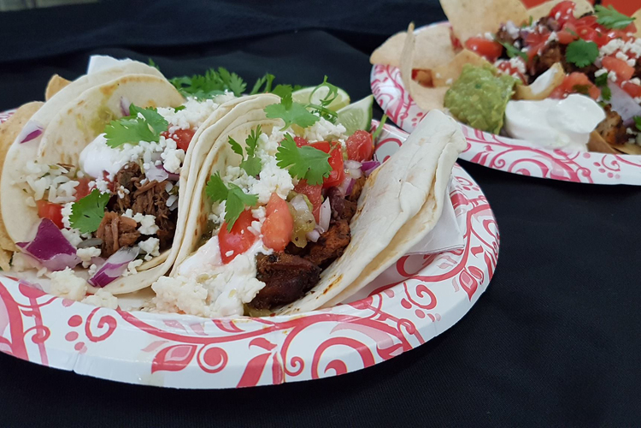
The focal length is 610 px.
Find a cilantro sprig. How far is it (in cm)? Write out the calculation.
Pixel: (136, 127)
Edges: (105, 135), (165, 120)
Size in the image = sqrt((165 - 105)**2 + (135 - 120)**2) = 62 px
Real size ~ 2.9 cm
Depth = focal length * real size / size in the image = 610 * 2.9 / 62 = 28.5 cm
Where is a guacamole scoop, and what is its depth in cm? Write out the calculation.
Pixel: (480, 98)
Edges: (456, 118), (508, 75)
Size in the image = sqrt((508 - 456)**2 + (118 - 75)**2) = 67 px
Real size ~ 4.7 cm
Depth = focal length * real size / size in the image = 610 * 4.7 / 67 = 42.8 cm
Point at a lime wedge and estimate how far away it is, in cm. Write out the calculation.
Pixel: (320, 95)
Edges: (291, 93), (349, 100)
Size in the image = sqrt((349 - 291)**2 + (100 - 93)**2) = 58 px
Real size ~ 3.5 cm
Depth = focal length * real size / size in the image = 610 * 3.5 / 58 = 36.8 cm
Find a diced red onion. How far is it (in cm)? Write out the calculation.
Pixel: (50, 247)
Edges: (36, 236), (75, 265)
Size in the image = sqrt((75 - 36)**2 + (265 - 236)**2) = 49 px
Real size ~ 2.2 cm
Depth = focal length * real size / size in the image = 610 * 2.2 / 49 = 27.4 cm
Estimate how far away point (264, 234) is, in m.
0.267
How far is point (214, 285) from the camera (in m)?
0.258
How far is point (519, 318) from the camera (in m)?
0.276
